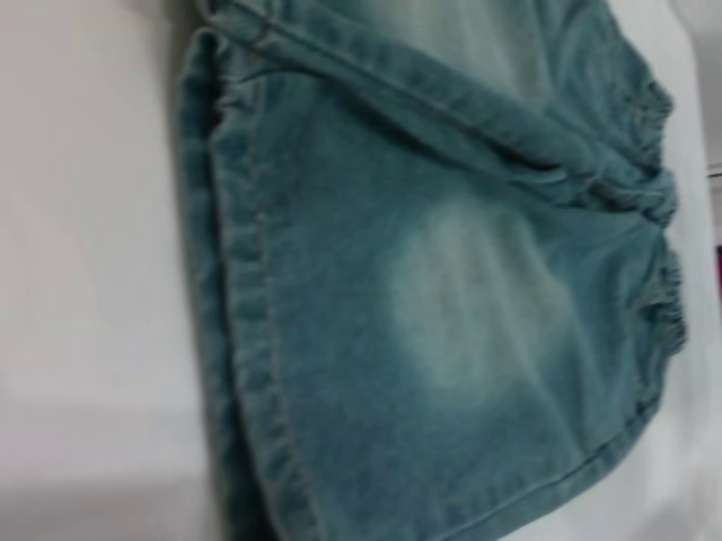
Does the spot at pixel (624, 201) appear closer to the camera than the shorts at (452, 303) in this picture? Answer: No.
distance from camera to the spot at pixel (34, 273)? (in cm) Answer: 15.9cm.
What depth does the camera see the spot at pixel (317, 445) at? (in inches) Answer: 8.7in.
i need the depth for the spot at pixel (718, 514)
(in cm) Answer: 69.0cm.
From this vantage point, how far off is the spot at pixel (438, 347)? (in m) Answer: 0.286m.
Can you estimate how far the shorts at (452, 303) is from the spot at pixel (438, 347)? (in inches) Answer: 0.9in.
